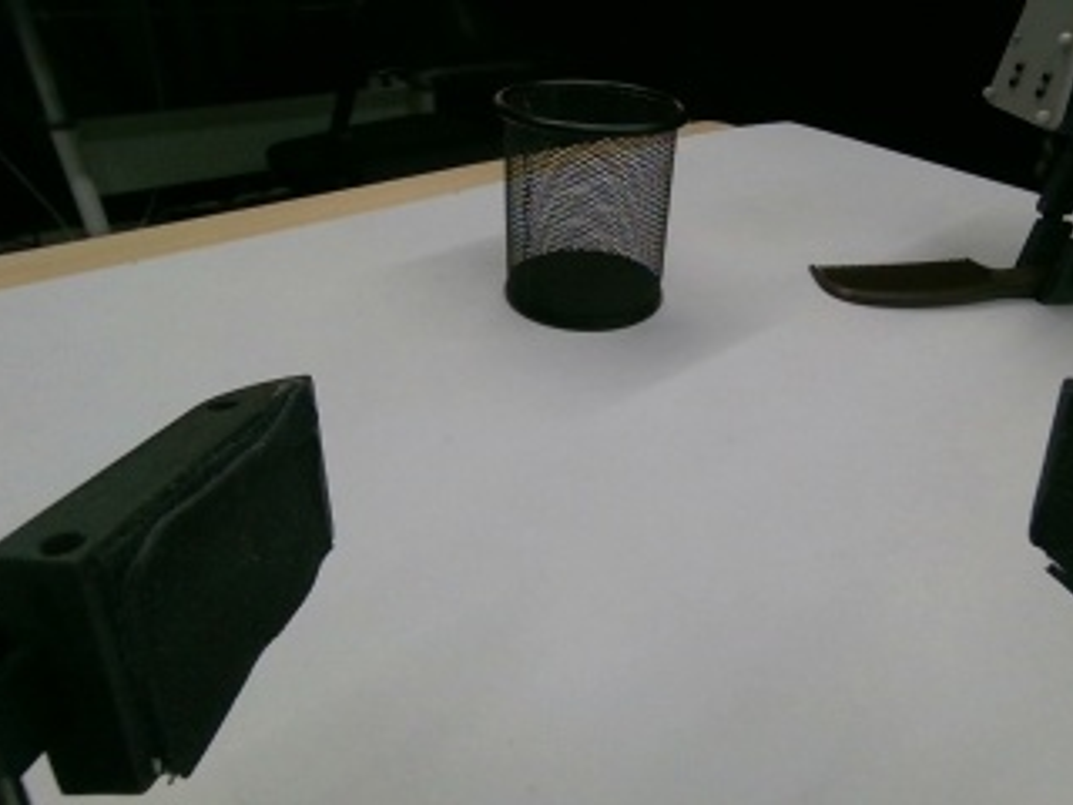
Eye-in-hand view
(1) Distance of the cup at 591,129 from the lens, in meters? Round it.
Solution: 0.30 meters
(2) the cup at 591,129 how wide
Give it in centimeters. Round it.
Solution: 7 centimeters
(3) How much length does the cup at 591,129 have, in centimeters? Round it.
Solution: 13 centimeters
